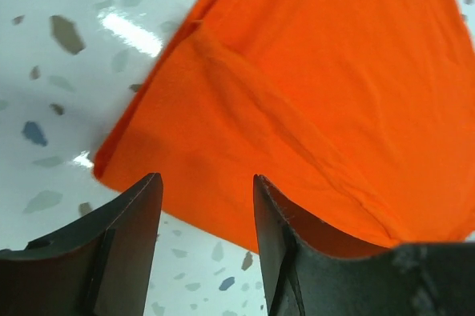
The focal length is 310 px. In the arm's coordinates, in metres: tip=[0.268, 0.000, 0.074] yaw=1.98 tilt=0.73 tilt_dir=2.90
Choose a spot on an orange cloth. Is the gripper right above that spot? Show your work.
Orange cloth: at (317, 73)
Where the gripper would land: (163, 141)
Error right in the picture ≈ 0.136 m
Error up in the picture ≈ 0.036 m
Picture right, in the arm's axes = (cos(yaw), sin(yaw)) = (cos(1.98), sin(1.98)) = (-0.398, 0.917)
Picture up, in the arm's axes = (-sin(yaw), cos(yaw)) = (-0.917, -0.398)
Move = error right × picture right + error up × picture up = 0.136 × (-0.398, 0.917) + 0.036 × (-0.917, -0.398) = (-0.087, 0.110) m
Target = tip + move = (0.268, 0.000) + (-0.087, 0.110) = (0.181, 0.110) m
Distance to move = √((-0.087)² + 0.110²) = 0.140 m
Lined up (within 0.02 m)? 0.140 ≥ 0.02, so no
